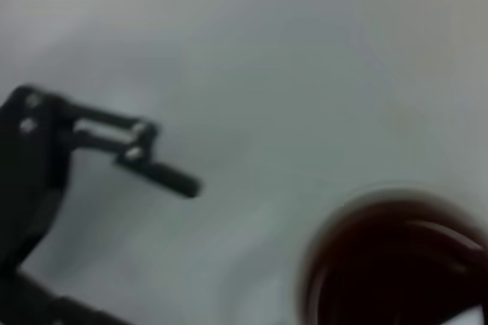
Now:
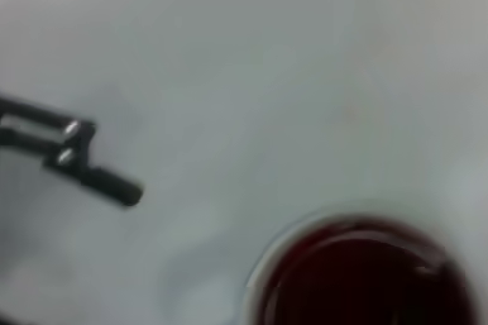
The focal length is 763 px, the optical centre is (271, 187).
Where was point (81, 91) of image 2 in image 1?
[148, 103]
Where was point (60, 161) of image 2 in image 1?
[127, 157]
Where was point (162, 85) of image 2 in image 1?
[221, 96]
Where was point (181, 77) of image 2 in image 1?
[238, 89]
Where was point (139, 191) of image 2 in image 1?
[198, 185]
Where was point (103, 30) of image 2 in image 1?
[167, 48]
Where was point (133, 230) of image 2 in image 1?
[195, 230]
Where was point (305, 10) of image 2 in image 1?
[353, 24]
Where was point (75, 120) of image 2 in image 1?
[140, 122]
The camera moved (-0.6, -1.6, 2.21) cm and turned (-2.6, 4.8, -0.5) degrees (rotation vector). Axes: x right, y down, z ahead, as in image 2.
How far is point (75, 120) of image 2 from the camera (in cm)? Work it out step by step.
Match in image 1: (140, 122)
Lens distortion: small
Corrected for the turn = (140, 122) rotated by (2.6, -4.8, 0.5) degrees = (73, 84)
Shift in y = 84 - 120 = -36 px
Pixels from centre = 84 - 187 = -103 px
Depth = (focal length * move down - pixels from centre * move ahead) / shift = (763 * (-1.6) - (-103) * 2.21) / (-36) = (-1220.8 - (-227.63)) / (-36) = -993.17 / (-36) = 27.6 cm
